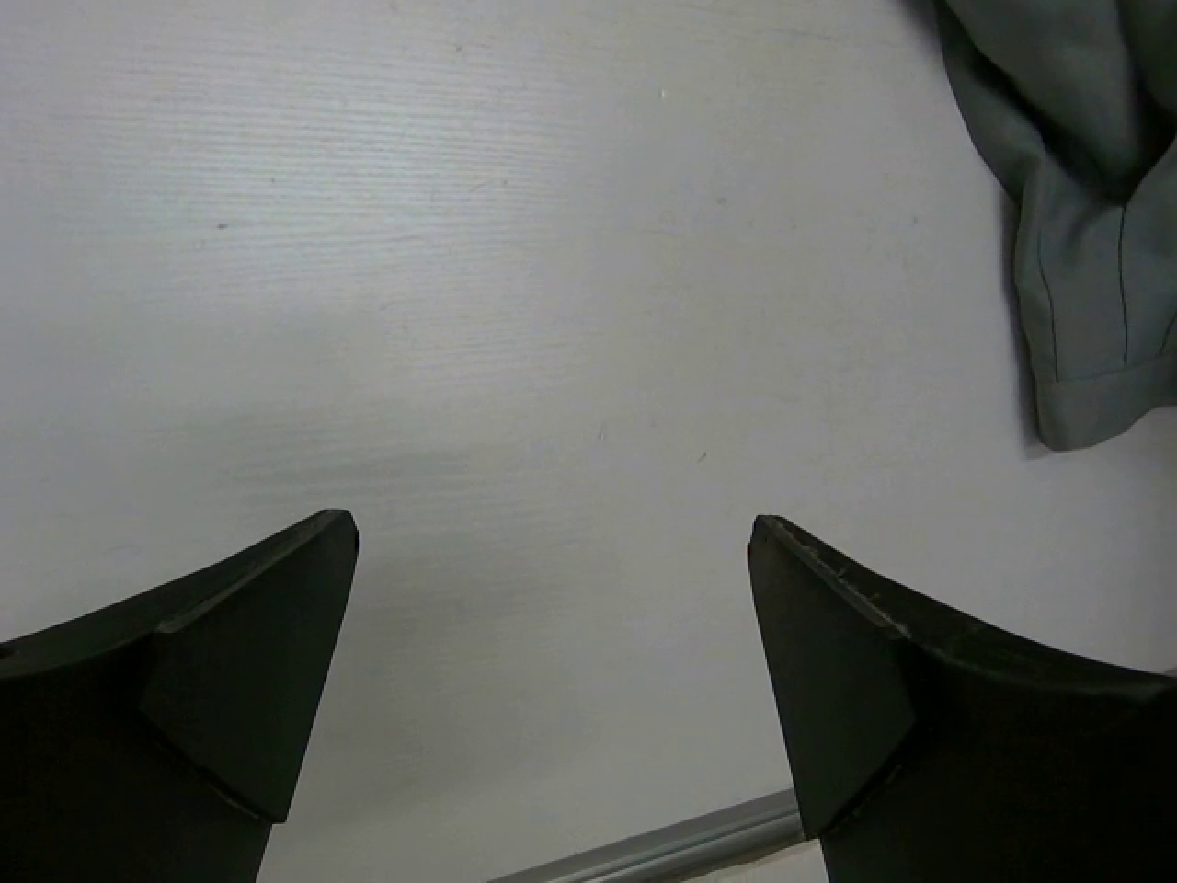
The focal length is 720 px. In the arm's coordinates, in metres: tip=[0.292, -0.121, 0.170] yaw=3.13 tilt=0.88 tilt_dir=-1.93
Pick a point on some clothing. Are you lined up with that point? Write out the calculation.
Clothing: pixel (1085, 241)
Where the gripper would land if lowered straight down: (420, 461)
Gap right in the picture ≈ 0.363 m
Gap up in the picture ≈ 0.112 m
Picture right, in the arm's axes = (cos(yaw), sin(yaw)) = (cos(3.13), sin(3.13)) = (-1.000, 0.012)
Picture up, in the arm's axes = (-sin(yaw), cos(yaw)) = (-0.012, -1.000)
Move = gap right × picture right + gap up × picture up = 0.363 × (-1.000, 0.012) + 0.112 × (-0.012, -1.000) = (-0.364, -0.108) m
New position = tip + move = (0.292, -0.121) + (-0.364, -0.108) = (-0.072, -0.229) m
Distance to move = √((-0.364)² + (-0.108)²) = 0.380 m
Lined up (within 0.02 m)? 0.380 ≥ 0.02, so no
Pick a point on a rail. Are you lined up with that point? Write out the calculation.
Rail: pixel (662, 848)
Where the gripper would land if lowered straight down: (420, 461)
Gap right in the picture ≈ 0.117 m
Gap up in the picture ≈ -0.201 m
Picture right, in the arm's axes = (cos(yaw), sin(yaw)) = (cos(3.13), sin(3.13)) = (-1.000, 0.012)
Picture up, in the arm's axes = (-sin(yaw), cos(yaw)) = (-0.012, -1.000)
Move = gap right × picture right + gap up × picture up = 0.117 × (-1.000, 0.012) + (-0.201) × (-0.012, -1.000) = (-0.115, 0.202) m
New position = tip + move = (0.292, -0.121) + (-0.115, 0.202) = (0.177, 0.081) m
Distance to move = √((-0.115)² + 0.202²) = 0.232 m
Lined up (within 0.02 m)? 0.232 ≥ 0.02, so no
